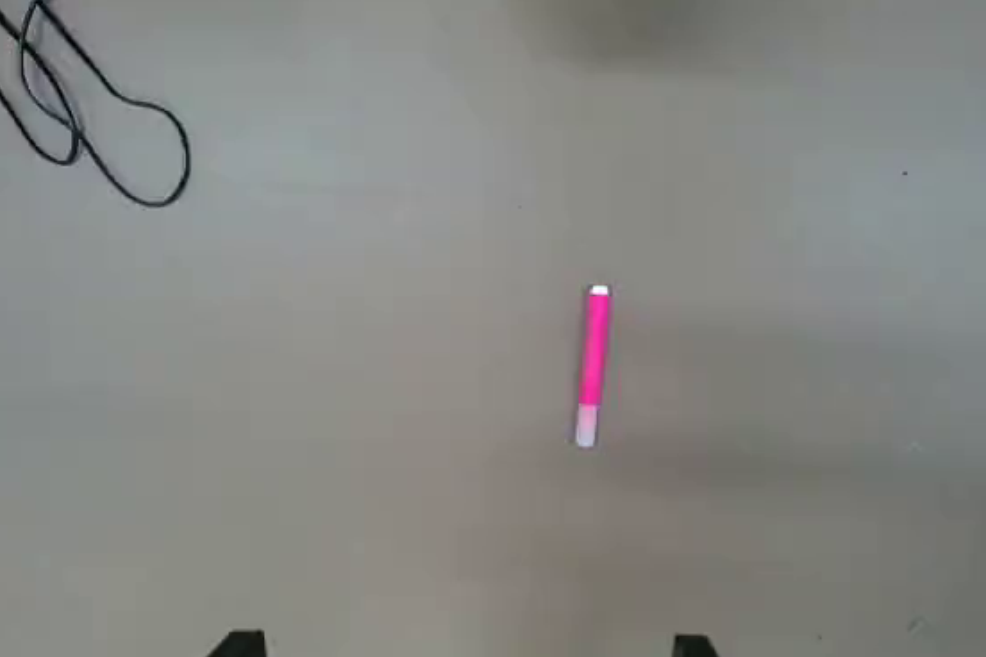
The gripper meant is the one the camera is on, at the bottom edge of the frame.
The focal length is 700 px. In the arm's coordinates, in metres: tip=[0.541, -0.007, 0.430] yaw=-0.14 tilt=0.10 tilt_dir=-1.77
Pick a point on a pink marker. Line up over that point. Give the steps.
Pink marker: pixel (601, 293)
Spot straight below the gripper: (511, 366)
Gap right in the image ≈ 0.071 m
Gap up in the image ≈ 0.060 m
Image right, in the arm's axes = (cos(yaw), sin(yaw)) = (cos(-0.14), sin(-0.14)) = (0.990, -0.140)
Image up, in the arm's axes = (-sin(yaw), cos(yaw)) = (0.140, 0.990)
Move = gap right × image right + gap up × image up = 0.071 × (0.990, -0.140) + 0.060 × (0.140, 0.990) = (0.079, 0.049) m
Target = tip + move = (0.541, -0.007) + (0.079, 0.049) = (0.620, 0.042) m
Length of the move = √(0.079² + 0.049²) = 0.093 m
Already lined up (within 0.02 m)? 0.093 ≥ 0.02, so no
